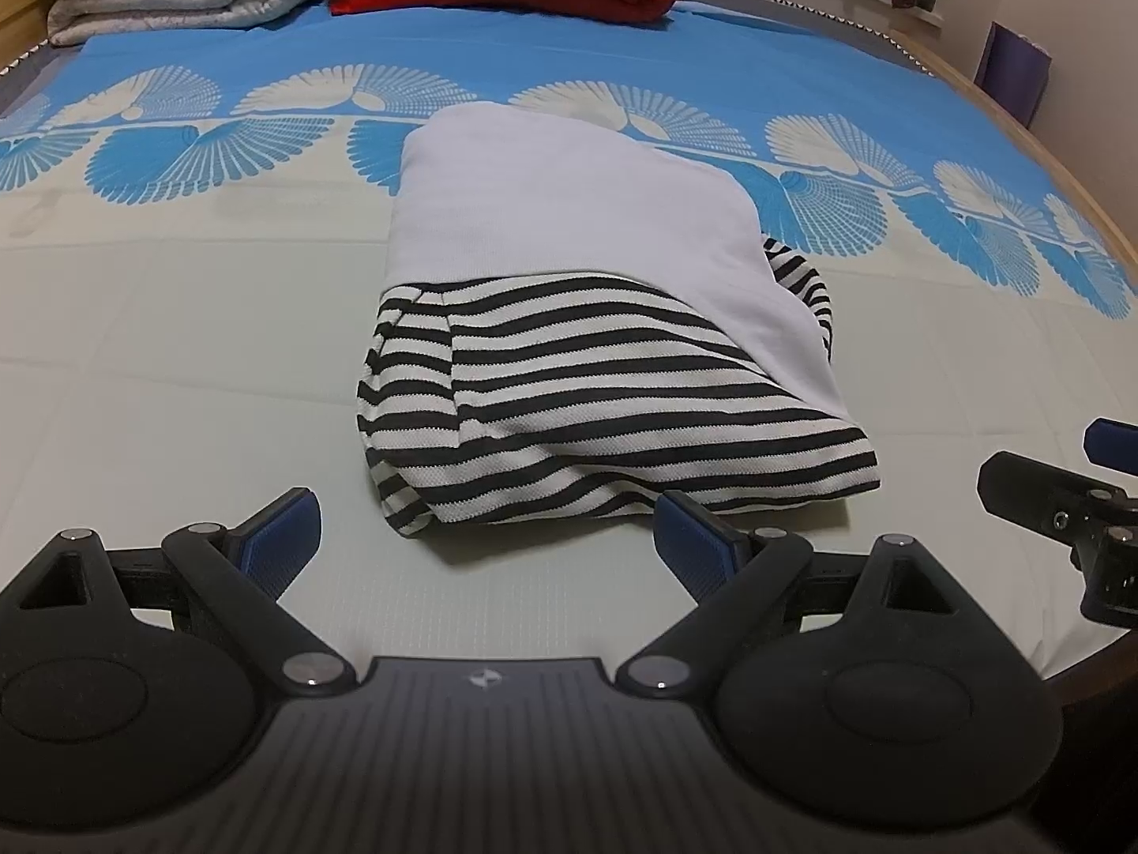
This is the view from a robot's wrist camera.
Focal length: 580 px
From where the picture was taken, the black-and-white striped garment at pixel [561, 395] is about 25 cm away.
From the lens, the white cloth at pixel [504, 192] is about 32 cm away.
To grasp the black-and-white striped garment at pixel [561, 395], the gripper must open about 11 cm.
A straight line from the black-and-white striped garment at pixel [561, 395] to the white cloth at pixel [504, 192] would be 13 cm long.
